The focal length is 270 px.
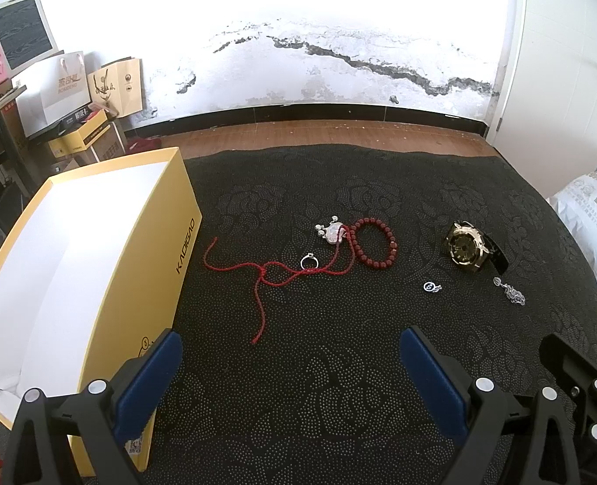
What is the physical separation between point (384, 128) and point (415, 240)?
4.410 ft

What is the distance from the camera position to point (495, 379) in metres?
0.207

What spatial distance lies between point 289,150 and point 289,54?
1102 millimetres

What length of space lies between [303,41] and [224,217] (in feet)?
4.220

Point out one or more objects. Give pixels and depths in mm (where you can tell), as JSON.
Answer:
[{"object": "yellow box", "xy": [165, 285], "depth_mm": 230}, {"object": "red bead bracelet", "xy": [374, 244]}, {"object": "pendant", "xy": [333, 233], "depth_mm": 332}, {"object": "ring", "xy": [309, 261]}, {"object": "red cord", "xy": [269, 275]}, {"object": "dark patterned desk", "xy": [287, 428], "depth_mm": 195}]

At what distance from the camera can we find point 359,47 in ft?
3.786

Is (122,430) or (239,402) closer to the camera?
(122,430)

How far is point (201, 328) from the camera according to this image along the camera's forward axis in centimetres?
25.7

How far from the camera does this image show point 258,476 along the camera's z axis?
0.164 metres

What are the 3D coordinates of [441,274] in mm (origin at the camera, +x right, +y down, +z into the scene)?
(177, 37, 298)

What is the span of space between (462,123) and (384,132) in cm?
65.5

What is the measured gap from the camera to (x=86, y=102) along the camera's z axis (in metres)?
0.992

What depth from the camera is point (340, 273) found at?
0.298m

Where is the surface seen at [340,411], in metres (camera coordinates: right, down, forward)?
(0.039, 0.150, 0.205)

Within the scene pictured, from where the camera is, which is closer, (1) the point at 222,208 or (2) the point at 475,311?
(2) the point at 475,311

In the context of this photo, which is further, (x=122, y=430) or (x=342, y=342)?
(x=342, y=342)

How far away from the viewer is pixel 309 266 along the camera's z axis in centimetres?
30.8

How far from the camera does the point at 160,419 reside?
0.191 m
